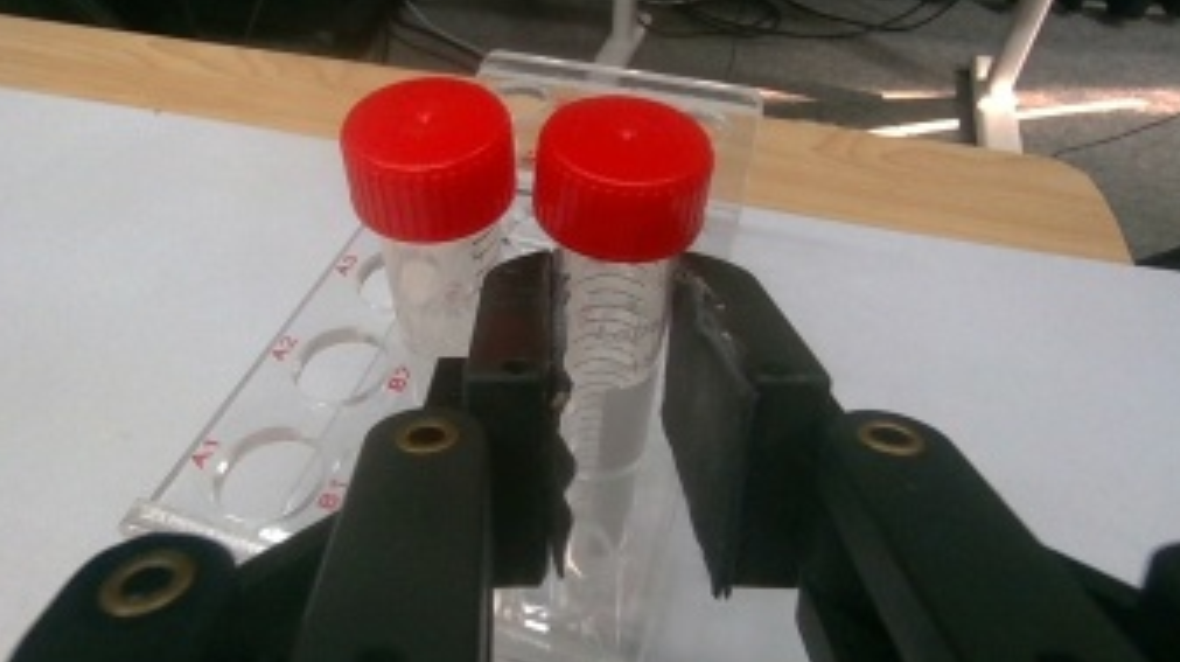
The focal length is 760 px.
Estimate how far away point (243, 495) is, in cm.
11.6
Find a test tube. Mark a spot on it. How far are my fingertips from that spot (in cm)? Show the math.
Where the fingertips would meet: pixel (598, 323), depth ≈ 11.2 cm
Test tube: pixel (428, 131), depth ≈ 9.0 cm
Forward = object depth − fingertip depth = 9.0 − 11.2 = -2.2 cm
Right of the fingertips ≈ -2.2 cm
Down from the fingertips ≈ -2.4 cm
Total distance = √(forward² + right² + down²) = √((-2.2)² + (-2.2)² + (-2.4)²) = 3.9 cm
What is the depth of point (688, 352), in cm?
8.8
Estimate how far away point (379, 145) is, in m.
0.089
